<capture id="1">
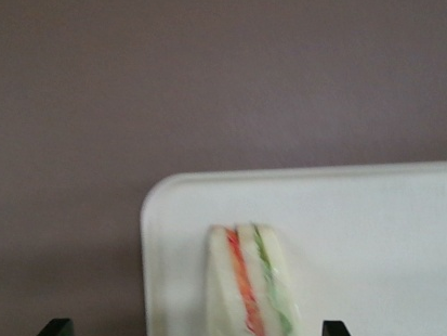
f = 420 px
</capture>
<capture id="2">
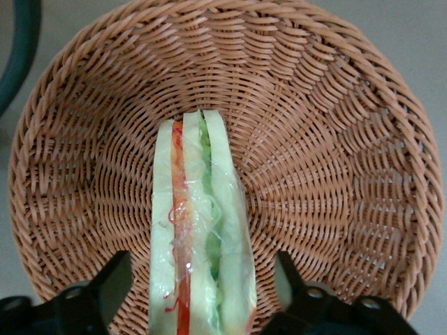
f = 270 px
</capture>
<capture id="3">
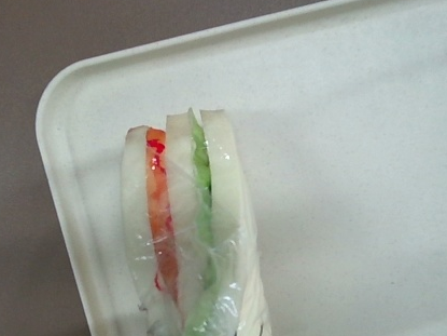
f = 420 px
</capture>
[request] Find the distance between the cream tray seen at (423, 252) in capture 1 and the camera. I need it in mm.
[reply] 320 mm
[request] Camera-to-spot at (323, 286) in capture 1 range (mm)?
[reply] 318 mm
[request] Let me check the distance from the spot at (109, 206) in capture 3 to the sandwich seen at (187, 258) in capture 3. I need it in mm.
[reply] 97 mm
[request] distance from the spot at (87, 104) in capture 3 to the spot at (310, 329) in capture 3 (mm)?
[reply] 167 mm
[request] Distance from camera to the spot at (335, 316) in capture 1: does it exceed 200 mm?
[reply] yep
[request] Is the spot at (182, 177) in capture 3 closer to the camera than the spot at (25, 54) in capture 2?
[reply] yep
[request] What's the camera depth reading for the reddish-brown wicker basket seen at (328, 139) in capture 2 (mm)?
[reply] 204 mm
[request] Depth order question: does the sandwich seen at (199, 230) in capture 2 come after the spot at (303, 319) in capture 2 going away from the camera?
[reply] yep
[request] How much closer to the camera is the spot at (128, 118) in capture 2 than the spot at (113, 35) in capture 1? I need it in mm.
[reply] 105 mm
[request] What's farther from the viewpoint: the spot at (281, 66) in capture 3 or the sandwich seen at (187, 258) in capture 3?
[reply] the spot at (281, 66) in capture 3
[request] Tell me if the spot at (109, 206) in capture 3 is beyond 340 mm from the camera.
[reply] nope
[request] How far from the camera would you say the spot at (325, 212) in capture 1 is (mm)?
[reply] 321 mm
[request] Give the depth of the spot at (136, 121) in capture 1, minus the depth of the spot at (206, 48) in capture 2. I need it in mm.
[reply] 130 mm
